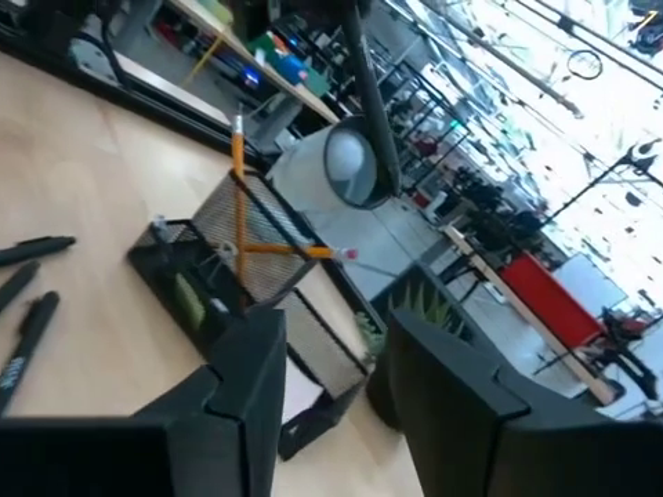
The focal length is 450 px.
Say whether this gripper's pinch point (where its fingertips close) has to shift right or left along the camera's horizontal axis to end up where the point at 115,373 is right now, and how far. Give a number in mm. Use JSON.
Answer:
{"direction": "left", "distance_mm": 134}

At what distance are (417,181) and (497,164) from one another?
0.735 m

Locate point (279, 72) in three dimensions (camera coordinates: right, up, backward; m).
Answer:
(-0.302, 1.012, -2.549)

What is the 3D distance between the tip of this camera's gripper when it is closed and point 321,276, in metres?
0.513

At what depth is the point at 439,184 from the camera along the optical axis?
438.0 centimetres

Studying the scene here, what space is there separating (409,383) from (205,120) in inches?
26.48

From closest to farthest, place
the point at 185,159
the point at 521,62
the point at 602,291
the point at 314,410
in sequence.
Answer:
the point at 314,410, the point at 185,159, the point at 602,291, the point at 521,62

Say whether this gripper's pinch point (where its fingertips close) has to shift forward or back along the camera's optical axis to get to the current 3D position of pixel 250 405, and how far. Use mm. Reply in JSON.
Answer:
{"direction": "back", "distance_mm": 48}

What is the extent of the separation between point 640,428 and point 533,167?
429.4cm

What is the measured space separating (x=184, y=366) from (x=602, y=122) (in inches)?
164.56

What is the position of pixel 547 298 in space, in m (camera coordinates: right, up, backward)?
(1.125, -0.265, -2.436)

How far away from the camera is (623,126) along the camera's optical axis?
11.850 feet

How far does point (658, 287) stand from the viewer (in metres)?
3.309

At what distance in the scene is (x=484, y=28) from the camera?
4.193 m

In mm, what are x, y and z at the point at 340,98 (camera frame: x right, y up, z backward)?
(75, 1418, -4251)

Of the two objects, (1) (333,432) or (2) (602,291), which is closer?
(1) (333,432)

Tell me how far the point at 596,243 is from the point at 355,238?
185.0 cm

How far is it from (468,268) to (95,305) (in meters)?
2.724

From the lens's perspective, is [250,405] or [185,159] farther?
[185,159]

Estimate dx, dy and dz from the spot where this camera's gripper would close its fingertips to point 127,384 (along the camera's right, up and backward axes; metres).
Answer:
(-0.127, -0.065, -0.155)

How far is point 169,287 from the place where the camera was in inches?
13.43

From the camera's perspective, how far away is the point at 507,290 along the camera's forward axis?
8.386 ft

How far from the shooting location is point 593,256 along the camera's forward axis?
11.393ft

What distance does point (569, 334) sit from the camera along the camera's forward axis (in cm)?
233.9

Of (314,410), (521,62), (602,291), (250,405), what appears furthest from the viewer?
(521,62)

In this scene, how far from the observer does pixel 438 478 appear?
0.078 meters

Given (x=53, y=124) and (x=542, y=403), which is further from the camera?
(x=53, y=124)
